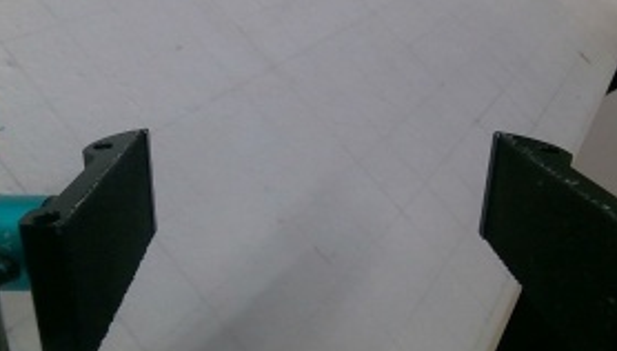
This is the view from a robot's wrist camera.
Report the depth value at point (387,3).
245 mm

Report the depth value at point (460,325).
170 mm

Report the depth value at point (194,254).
134 mm

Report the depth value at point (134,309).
120 mm

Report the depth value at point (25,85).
131 mm

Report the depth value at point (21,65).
133 mm

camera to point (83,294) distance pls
69 mm

